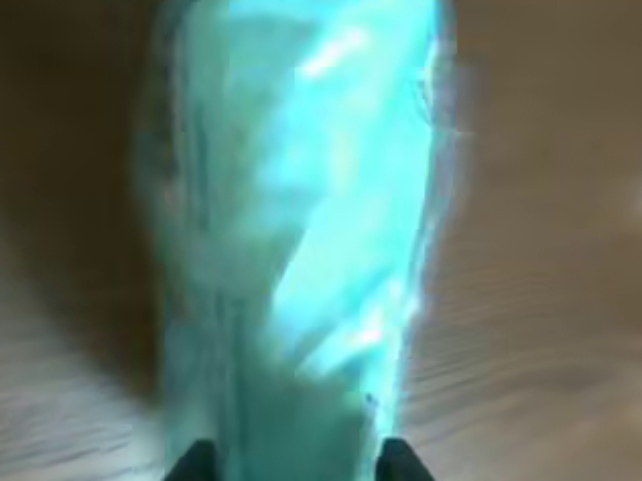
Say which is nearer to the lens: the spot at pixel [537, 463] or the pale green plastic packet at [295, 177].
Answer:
The pale green plastic packet at [295, 177]
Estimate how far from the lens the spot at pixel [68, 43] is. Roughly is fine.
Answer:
Roughly 0.11 m
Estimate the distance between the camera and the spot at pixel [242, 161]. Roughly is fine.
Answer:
Roughly 0.09 m
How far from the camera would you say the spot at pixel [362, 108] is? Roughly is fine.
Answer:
Roughly 0.10 m
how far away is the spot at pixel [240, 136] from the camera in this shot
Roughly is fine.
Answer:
Roughly 0.09 m
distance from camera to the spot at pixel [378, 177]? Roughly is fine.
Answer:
Roughly 0.10 m
